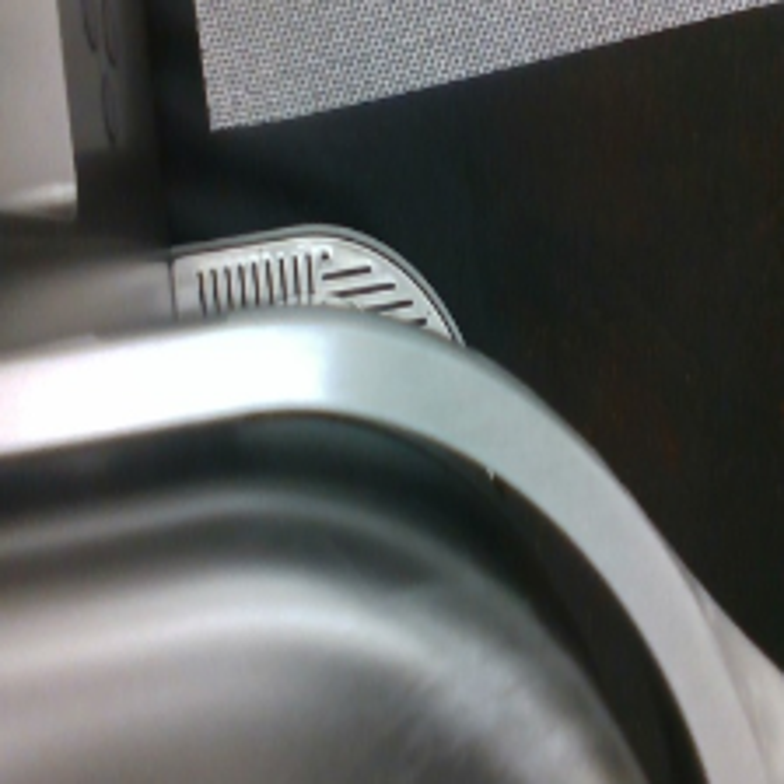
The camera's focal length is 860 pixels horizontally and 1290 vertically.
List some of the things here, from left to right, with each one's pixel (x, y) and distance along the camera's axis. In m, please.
1. grey woven mat: [264, 61]; 0.377 m
2. silver drip tray: [302, 264]; 0.361 m

